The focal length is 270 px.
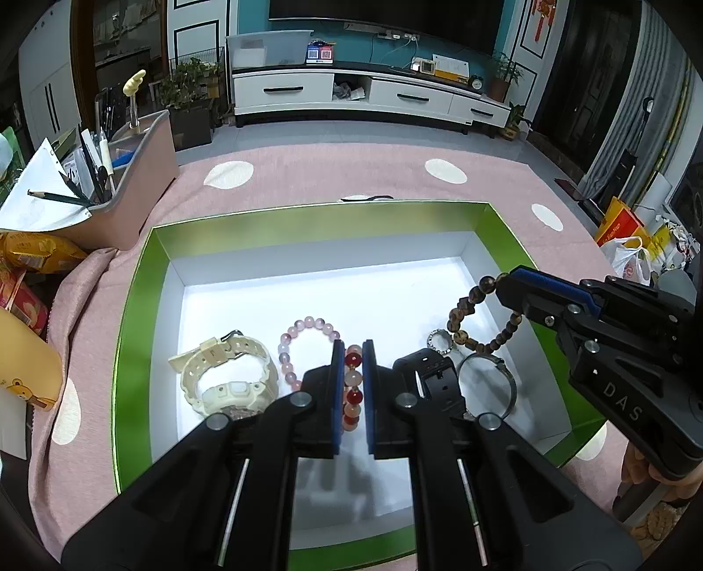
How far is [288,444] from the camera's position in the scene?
60 mm

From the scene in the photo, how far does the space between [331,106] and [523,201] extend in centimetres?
146.7

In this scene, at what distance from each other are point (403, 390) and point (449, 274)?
0.598 feet

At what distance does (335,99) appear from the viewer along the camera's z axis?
142.1 cm

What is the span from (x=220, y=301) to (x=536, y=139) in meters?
3.059

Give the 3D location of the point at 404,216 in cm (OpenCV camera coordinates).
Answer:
(4.1, -4.8, 20.3)

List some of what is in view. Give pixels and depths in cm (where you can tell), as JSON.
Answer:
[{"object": "black watch", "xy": [433, 374], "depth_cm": 12.5}, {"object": "red bead bracelet", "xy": [354, 387]}, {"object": "green box", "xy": [145, 272], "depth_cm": 13.8}]

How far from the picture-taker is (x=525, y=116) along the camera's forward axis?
1879mm

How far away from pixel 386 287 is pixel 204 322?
0.504ft

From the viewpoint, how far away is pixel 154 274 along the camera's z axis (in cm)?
15.0

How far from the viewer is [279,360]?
0.592 ft

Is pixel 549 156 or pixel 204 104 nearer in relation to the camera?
pixel 204 104

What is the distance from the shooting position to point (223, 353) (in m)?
0.167

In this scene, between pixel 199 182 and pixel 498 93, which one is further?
pixel 498 93

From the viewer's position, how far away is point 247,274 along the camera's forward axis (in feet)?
0.695

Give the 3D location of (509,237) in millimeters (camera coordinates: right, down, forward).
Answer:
(128, -33, 191)

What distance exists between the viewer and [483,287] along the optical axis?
0.478 ft
